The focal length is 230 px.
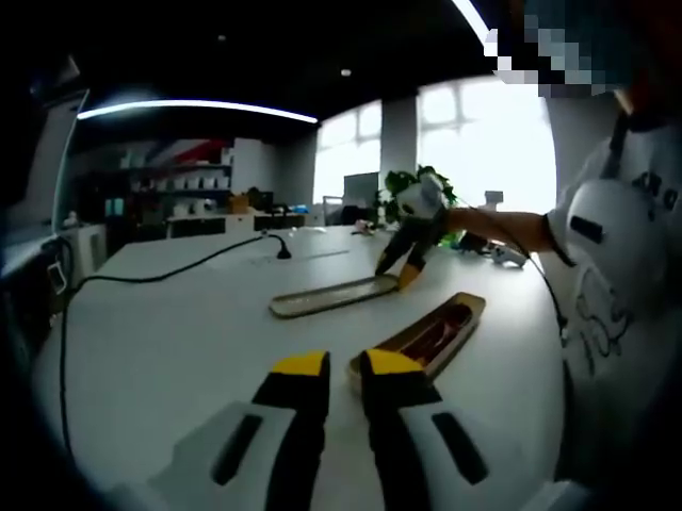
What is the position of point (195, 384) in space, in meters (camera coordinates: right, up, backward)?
(-0.123, -0.107, -0.126)

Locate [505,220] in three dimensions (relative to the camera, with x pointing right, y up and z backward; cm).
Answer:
(29.3, 6.0, -33.5)

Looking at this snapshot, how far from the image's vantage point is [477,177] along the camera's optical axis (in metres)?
2.15

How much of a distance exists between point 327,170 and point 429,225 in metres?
4.08

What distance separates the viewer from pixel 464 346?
0.21m

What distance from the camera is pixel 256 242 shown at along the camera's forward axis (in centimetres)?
76.5

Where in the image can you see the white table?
[160, 341]

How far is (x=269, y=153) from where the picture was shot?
498.0cm

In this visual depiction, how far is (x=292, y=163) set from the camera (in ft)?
16.32

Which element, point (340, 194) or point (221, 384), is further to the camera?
point (340, 194)

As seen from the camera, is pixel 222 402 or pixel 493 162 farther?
pixel 493 162

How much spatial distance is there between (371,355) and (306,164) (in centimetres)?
499.9

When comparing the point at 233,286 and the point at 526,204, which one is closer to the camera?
the point at 233,286

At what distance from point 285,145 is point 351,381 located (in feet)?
19.94

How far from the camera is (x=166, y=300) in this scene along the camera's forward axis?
0.822 feet

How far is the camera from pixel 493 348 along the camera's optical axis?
196mm

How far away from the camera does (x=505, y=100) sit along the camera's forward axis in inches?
64.43

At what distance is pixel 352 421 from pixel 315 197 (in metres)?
4.54
